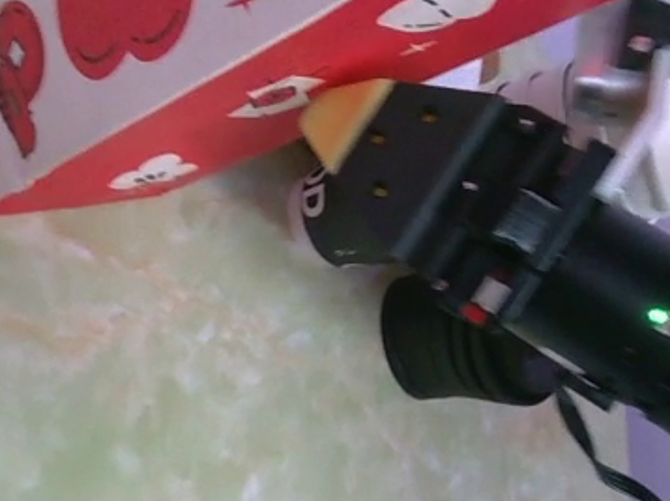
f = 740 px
Tell me the distance between the spot at <55, 43> and the spot at <281, 219>. I need it in mm.
=> Roughly 220 mm
What depth would a depth sensor at the camera report for the spot at <556, 100>? I need it in mm.
=> Roughly 336 mm
If you measured from the camera, would the spot at <146, 58> or the spot at <611, 492> be closer?
=> The spot at <146, 58>
please estimate depth for the spot at <281, 219>
I need it in mm.
=> Roughly 446 mm
